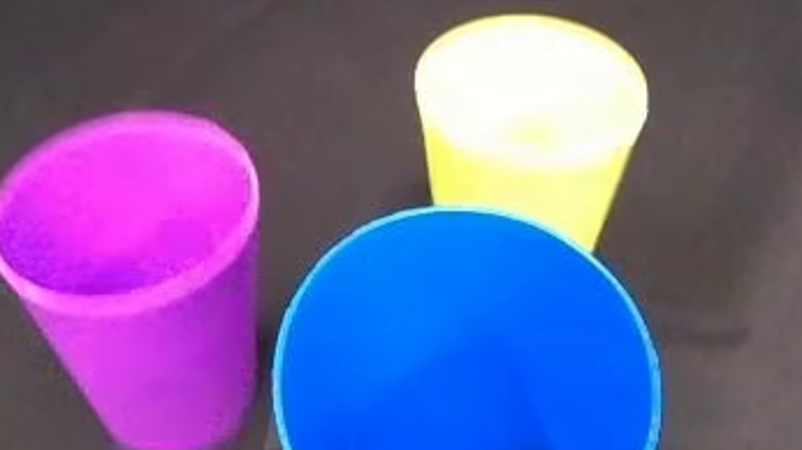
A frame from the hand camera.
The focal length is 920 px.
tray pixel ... no tray in this image
